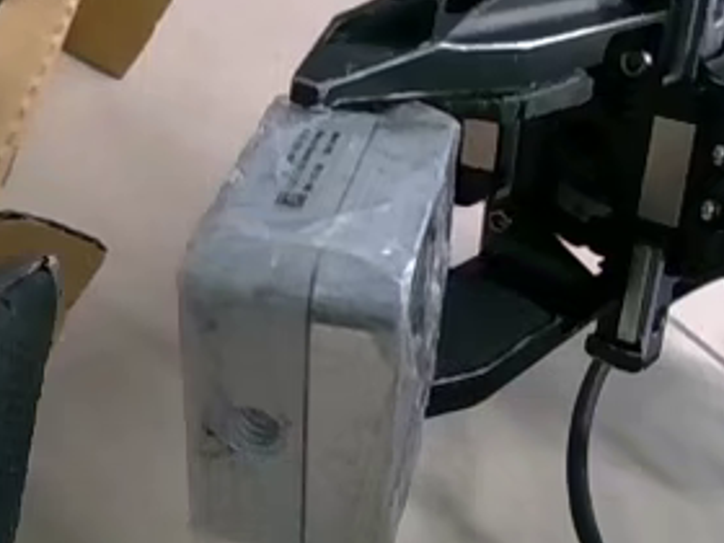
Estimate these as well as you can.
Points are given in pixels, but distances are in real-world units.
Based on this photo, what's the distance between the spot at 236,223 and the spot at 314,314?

0.5 in

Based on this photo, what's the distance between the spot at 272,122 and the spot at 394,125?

0.5 in

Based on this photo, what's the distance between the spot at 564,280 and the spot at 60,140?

6.4 in

